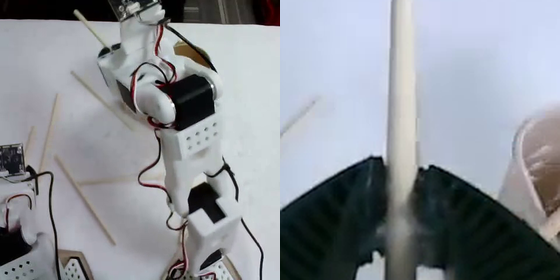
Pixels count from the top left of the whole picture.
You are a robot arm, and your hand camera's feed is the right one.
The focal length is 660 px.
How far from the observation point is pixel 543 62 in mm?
444

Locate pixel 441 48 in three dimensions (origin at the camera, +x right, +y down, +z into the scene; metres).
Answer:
(0.014, -0.062, 0.446)

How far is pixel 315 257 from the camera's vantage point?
0.107 meters

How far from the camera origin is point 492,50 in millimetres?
447

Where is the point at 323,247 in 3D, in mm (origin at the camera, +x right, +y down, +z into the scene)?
(-16, 17, 109)

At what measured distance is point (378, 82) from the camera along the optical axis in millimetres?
432

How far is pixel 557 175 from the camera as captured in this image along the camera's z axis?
0.294 metres

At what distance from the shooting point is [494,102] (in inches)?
16.86

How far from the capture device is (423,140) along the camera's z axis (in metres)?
0.414

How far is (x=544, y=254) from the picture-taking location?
0.107m

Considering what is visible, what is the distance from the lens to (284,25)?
1.477 ft
